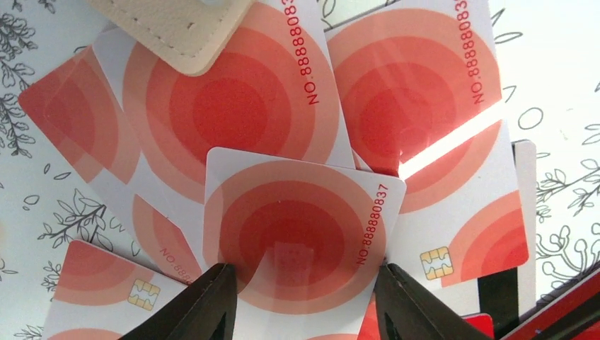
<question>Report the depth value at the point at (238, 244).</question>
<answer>0.093 m</answer>
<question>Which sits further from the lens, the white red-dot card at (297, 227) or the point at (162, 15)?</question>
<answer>The white red-dot card at (297, 227)</answer>
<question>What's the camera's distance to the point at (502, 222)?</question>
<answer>0.091 m</answer>
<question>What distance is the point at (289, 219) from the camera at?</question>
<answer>0.089 m</answer>
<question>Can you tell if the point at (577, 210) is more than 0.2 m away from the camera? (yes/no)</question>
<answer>No</answer>
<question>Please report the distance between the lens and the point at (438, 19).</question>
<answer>0.071 m</answer>
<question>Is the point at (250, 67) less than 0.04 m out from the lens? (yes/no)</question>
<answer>No</answer>
